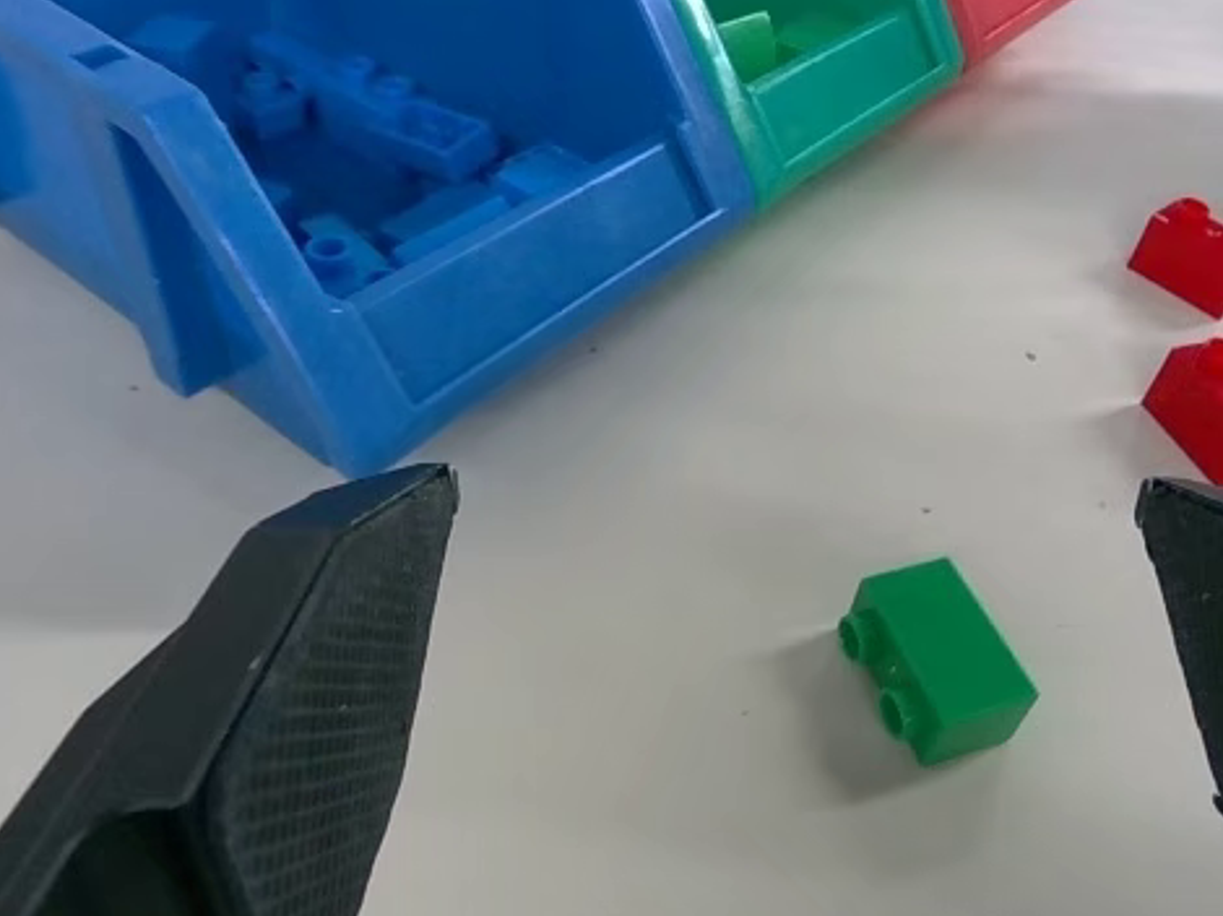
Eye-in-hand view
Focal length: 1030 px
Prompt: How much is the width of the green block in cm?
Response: 2.4

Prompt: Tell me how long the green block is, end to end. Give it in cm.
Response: 3.4

